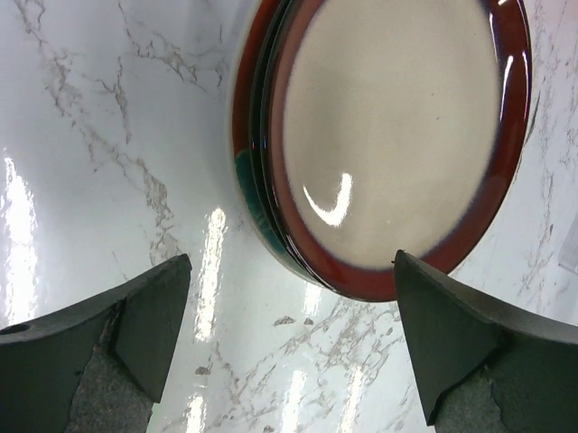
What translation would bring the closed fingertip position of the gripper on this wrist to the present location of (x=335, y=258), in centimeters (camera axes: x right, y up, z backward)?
(2.4, -0.3, -4.2)

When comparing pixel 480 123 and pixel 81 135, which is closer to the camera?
pixel 81 135

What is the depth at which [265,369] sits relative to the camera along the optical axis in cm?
24.9

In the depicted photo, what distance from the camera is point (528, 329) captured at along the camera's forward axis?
7.1 cm

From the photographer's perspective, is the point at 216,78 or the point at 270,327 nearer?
the point at 216,78

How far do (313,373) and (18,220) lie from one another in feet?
0.717

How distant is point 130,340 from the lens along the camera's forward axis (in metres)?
0.096

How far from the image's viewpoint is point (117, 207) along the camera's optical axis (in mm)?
173

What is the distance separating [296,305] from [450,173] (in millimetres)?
136

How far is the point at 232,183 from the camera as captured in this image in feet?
0.658

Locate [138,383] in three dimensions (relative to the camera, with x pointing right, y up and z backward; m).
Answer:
(-0.045, -0.048, -0.101)

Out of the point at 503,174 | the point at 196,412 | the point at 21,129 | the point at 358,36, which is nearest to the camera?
the point at 21,129

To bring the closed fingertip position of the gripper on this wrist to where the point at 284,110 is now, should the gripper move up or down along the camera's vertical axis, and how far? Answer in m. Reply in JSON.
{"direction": "up", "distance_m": 0.066}

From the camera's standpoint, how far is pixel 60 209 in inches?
6.36

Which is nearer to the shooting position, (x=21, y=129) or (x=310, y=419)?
(x=21, y=129)

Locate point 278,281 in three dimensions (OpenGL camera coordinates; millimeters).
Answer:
(-10, -42, -235)

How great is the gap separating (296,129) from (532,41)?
0.273m

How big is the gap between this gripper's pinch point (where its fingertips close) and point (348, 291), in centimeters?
5.6

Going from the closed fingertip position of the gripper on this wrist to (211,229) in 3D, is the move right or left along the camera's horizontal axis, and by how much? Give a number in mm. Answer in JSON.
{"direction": "left", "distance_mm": 45}

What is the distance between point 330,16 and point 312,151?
0.201ft

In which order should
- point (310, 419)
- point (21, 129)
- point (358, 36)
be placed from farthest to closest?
1. point (310, 419)
2. point (358, 36)
3. point (21, 129)

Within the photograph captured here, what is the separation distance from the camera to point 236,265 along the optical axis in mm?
216

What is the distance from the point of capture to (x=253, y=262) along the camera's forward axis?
22.1cm

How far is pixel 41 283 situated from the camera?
165 millimetres

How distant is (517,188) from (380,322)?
202 millimetres

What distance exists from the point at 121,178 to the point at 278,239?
82 mm

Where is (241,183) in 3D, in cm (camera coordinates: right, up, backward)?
(-2.5, 1.7, -17.1)
